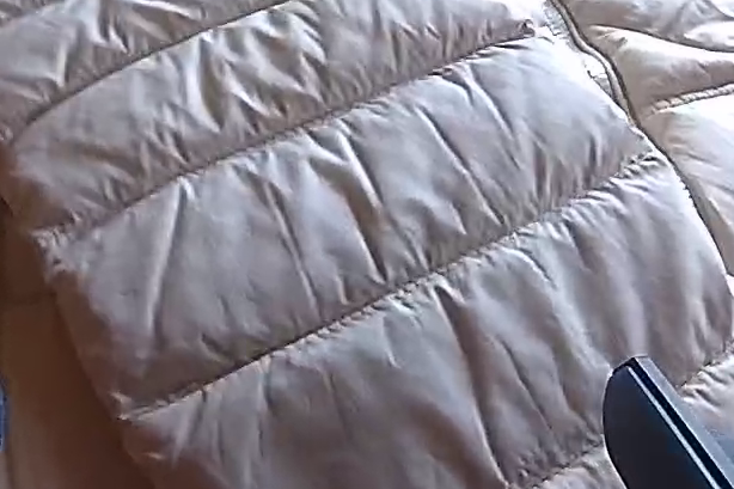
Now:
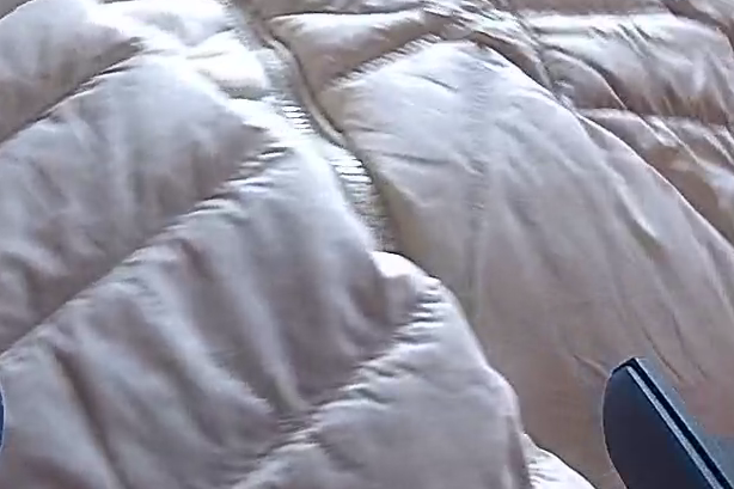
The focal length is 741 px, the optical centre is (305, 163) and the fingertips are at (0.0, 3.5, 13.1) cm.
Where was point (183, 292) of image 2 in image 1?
[569, 271]
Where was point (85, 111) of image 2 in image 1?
[481, 79]
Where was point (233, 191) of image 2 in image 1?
[617, 188]
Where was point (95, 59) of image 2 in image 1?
[488, 30]
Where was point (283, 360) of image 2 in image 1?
[645, 351]
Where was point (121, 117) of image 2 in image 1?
[521, 94]
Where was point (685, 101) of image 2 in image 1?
out of view
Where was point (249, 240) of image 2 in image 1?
[629, 236]
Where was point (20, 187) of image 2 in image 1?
[425, 137]
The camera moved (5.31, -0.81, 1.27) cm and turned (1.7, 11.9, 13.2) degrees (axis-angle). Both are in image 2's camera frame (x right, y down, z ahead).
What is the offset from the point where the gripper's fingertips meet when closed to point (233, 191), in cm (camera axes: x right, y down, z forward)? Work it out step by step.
Match in image 1: (617, 188)
Lens distortion: too large to triangulate
Depth ≈ 15.8 cm
Right of the camera = (x − centre x) × depth / focal length = (233 − 305) × 15.8 / 741 = -1.5 cm
Down from the camera = (y − centre y) × depth / focal length = (191 − 163) × 15.8 / 741 = 0.6 cm
Offset = (right, down, depth) − fingertips = (-1.5, 0.6, 15.8) − (0.0, 3.5, 13.1) = (-1.5, -2.9, 2.7) cm
Between the fingers? no
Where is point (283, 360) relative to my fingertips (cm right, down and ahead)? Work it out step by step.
Match in image 1: (645, 351)
Lens distortion: too large to triangulate
Depth ≈ 14.0 cm
Right of the camera = (x − centre x) × depth / focal length = (283 − 305) × 14.0 / 741 = -0.4 cm
Down from the camera = (y − centre y) × depth / focal length = (360 − 163) × 14.0 / 741 = 3.7 cm
Offset = (right, down, depth) − fingertips = (-0.4, 3.7, 14.0) − (0.0, 3.5, 13.1) = (-0.4, 0.2, 0.9) cm
Between the fingers? maybe
